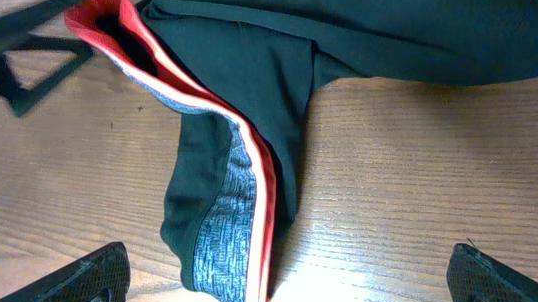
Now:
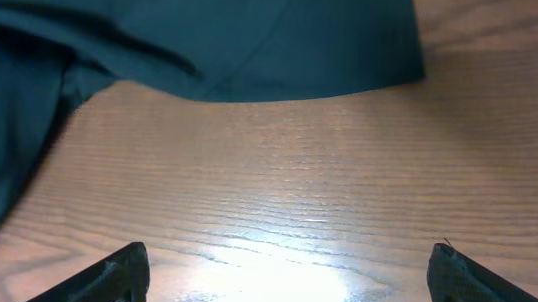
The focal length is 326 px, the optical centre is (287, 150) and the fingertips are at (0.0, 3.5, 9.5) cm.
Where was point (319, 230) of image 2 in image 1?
[346, 261]
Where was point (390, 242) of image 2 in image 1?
[417, 277]
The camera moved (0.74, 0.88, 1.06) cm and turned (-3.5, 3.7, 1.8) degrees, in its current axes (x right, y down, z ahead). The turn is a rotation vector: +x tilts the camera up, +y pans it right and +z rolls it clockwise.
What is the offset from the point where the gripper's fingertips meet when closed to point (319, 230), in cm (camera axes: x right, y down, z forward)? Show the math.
Same point in image 1: (346, 261)
Lens distortion: small
Corrected for the turn = (346, 261) rotated by (3.5, -3.7, -1.8) degrees = (327, 237)
Parallax in x = 327 - 319 = 8 px, too small to triangulate
Depth by eye ≈ 25.4 cm
Right of the camera = (x - centre x) · depth / focal length = (319 - 287) · 25.4 / 326 = 2.5 cm
Down from the camera = (y - centre y) · depth / focal length = (230 - 150) · 25.4 / 326 = 6.2 cm
Offset = (right, down, depth) - fingertips = (2.5, 6.2, 25.4) - (0.0, 3.5, 9.5) = (2.5, 2.7, 15.9) cm
If I closed now, would that point be between the fingertips? no
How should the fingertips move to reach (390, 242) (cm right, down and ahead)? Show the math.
Same point in image 1: (417, 277)
Lens distortion: small
Corrected for the turn = (417, 277) rotated by (3.5, -3.7, -1.8) degrees = (394, 248)
Parallax in y = 248 - 242 = 6 px, too small to triangulate
Depth by eye ≈ 24.2 cm
Right of the camera = (x - centre x) · depth / focal length = (390 - 287) · 24.2 / 326 = 7.6 cm
Down from the camera = (y - centre y) · depth / focal length = (242 - 150) · 24.2 / 326 = 6.8 cm
Offset = (right, down, depth) - fingertips = (7.6, 6.8, 24.2) - (0.0, 3.5, 9.5) = (7.6, 3.3, 14.7) cm
If I closed now, would that point be between the fingertips? no
